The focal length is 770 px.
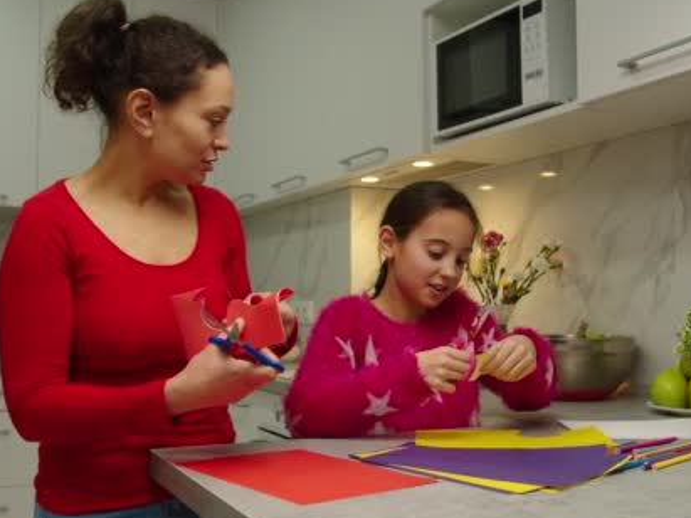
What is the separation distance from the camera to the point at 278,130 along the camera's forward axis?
107 inches

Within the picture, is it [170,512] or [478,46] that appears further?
[478,46]

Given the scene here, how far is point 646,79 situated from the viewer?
1.31m

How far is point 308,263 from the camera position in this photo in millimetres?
2834

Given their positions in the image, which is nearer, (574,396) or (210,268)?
(210,268)

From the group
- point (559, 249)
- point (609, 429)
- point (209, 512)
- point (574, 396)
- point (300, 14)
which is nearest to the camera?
point (209, 512)

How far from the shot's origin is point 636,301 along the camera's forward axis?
1.74 meters

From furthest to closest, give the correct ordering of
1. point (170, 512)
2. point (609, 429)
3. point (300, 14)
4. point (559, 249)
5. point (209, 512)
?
1. point (300, 14)
2. point (559, 249)
3. point (609, 429)
4. point (170, 512)
5. point (209, 512)

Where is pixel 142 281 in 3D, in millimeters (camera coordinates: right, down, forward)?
(-251, 28, 950)

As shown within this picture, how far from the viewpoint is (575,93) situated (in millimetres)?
1544

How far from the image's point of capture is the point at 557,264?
1.91 metres

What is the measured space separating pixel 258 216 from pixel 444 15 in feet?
5.12

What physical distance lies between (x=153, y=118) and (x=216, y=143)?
0.28 feet

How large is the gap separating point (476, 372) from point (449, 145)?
86 centimetres

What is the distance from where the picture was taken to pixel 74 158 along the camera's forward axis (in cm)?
310

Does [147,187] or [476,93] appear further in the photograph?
[476,93]

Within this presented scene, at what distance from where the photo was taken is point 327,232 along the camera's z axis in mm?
2701

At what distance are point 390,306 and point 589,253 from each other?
2.42 ft

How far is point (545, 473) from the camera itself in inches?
32.7

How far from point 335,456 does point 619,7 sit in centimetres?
92

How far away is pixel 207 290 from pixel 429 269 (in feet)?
1.31

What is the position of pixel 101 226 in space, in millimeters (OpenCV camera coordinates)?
(-304, -41, 962)

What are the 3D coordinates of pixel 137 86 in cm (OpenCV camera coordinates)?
(-27, -22, 100)
